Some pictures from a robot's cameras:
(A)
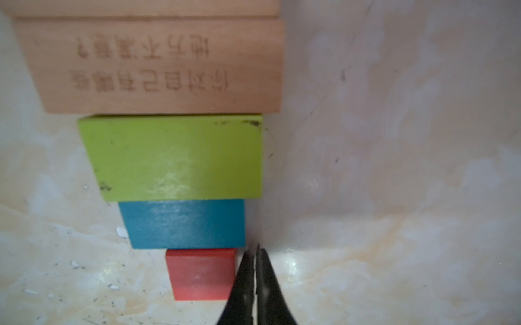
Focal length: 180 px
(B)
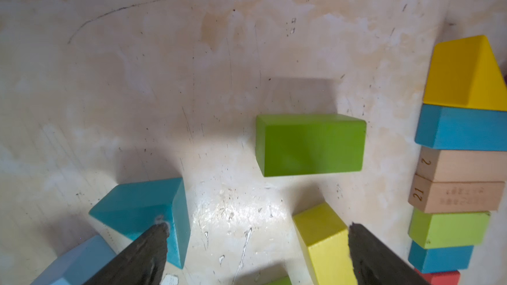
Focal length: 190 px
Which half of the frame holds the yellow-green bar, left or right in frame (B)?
Right.
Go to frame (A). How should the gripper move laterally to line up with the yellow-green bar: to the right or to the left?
Left.
